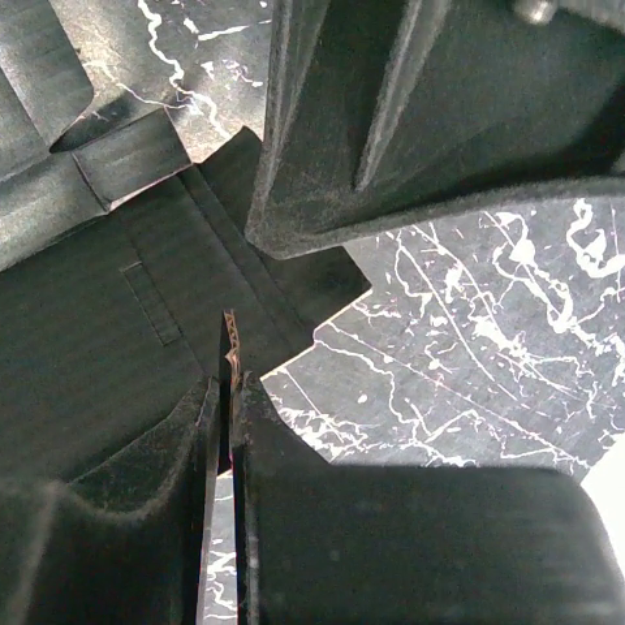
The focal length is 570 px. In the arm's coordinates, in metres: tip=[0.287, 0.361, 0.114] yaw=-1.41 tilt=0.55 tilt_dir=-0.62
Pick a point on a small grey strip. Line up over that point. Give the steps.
Small grey strip: at (137, 276)
Going straight down, the gripper lands at: (196, 343)
Offset right in the picture ≈ -0.010 m
Offset up in the picture ≈ 0.013 m
Picture right, in the arm's axes = (cos(yaw), sin(yaw)) = (cos(-1.41), sin(-1.41)) = (0.160, -0.987)
Picture up, in the arm's axes = (-sin(yaw), cos(yaw)) = (0.987, 0.160)
Move = offset right · picture right + offset up · picture up = -0.010 · (0.160, -0.987) + 0.013 · (0.987, 0.160) = (0.011, 0.012) m
Goal = tip + move = (0.287, 0.361) + (0.011, 0.012) = (0.298, 0.373) m
Distance to move = √(0.011² + 0.012²) = 0.016 m
Already lined up (within 0.02 m)? 0.016 < 0.02, so yes
